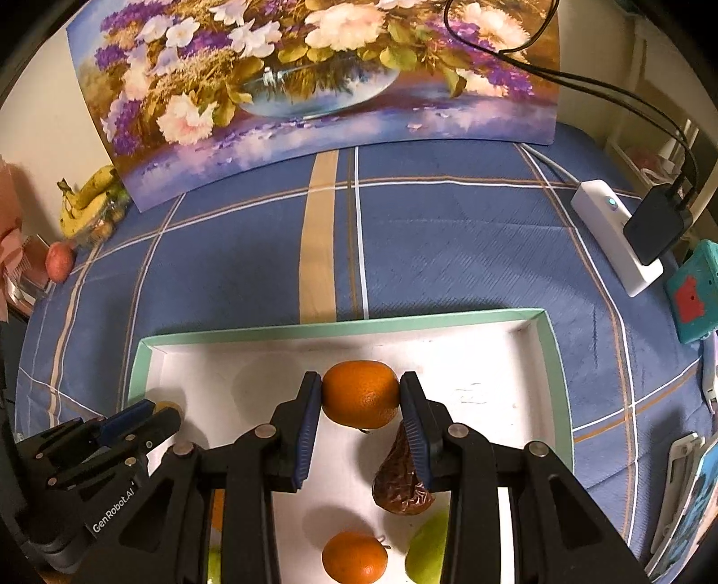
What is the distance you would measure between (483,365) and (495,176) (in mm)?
187

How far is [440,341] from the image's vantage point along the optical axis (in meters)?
0.165

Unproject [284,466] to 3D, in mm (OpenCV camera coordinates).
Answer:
(-20, 43, 64)

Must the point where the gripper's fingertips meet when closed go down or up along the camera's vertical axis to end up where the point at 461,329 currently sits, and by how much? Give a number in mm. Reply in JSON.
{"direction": "up", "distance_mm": 24}

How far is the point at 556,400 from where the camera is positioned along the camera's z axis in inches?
4.77

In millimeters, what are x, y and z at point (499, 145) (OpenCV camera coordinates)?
(163, -188, 246)

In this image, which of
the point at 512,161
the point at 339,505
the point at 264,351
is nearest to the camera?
the point at 339,505

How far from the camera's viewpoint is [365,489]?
0.445 ft

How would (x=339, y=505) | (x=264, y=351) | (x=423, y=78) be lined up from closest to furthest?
(x=339, y=505) < (x=264, y=351) < (x=423, y=78)

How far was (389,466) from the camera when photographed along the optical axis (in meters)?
0.119

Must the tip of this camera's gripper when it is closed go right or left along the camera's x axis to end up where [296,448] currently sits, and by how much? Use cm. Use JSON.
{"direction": "left", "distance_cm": 1.9}

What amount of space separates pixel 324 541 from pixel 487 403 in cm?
13.2

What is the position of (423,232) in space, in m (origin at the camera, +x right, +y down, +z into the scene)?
(0.050, -0.058, 0.200)

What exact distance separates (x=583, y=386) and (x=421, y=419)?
0.146 m

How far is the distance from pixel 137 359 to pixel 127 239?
9.60 inches

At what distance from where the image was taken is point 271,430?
0.074 m

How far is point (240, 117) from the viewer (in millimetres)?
229

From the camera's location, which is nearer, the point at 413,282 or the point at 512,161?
the point at 413,282

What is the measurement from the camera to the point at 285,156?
0.273 meters

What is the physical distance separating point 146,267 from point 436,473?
329mm

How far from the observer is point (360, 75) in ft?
0.661

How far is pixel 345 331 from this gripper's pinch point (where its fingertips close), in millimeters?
38

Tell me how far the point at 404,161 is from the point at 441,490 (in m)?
0.271

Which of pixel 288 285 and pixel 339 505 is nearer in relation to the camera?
pixel 339 505

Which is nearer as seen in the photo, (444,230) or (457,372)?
(457,372)

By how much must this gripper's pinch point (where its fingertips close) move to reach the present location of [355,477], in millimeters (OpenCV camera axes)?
(-3, 62, 10)

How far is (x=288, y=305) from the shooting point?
0.622 feet
